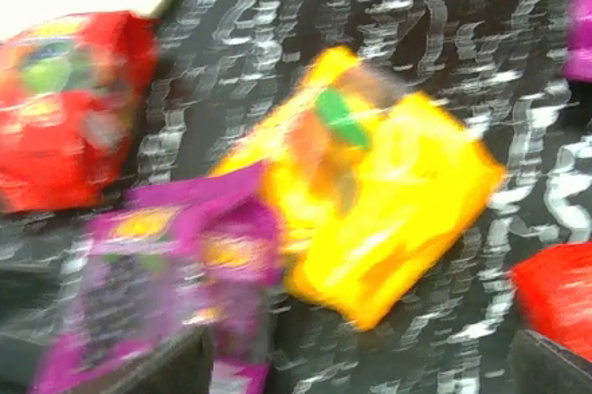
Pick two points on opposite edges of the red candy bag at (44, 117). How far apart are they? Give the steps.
Physical span ≈ 17.5 cm
Edge pixels: (7, 211), (85, 15)
Span in pixels = √((85 − 7)² + (211 − 15)²) = 211 px
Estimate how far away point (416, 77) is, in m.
0.43
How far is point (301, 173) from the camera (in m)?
0.33
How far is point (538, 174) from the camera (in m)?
0.38
